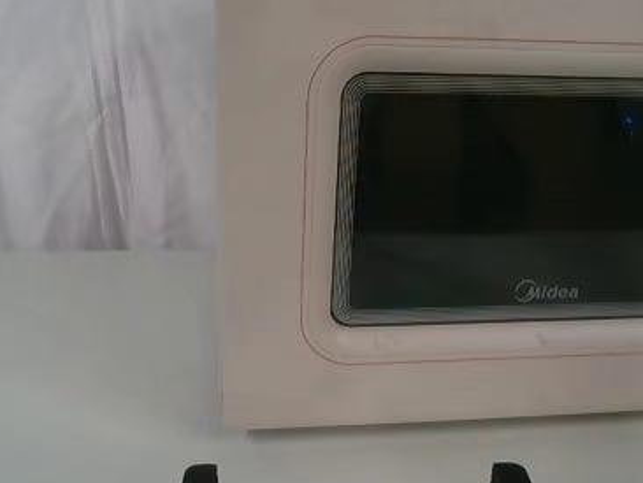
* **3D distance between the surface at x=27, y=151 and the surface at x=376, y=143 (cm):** 45.9
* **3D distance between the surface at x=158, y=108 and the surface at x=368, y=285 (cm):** 38.9
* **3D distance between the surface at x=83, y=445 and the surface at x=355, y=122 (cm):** 23.4
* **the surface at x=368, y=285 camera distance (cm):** 34.1
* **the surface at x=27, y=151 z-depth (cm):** 65.6
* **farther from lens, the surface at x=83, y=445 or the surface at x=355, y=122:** surface at x=83, y=445
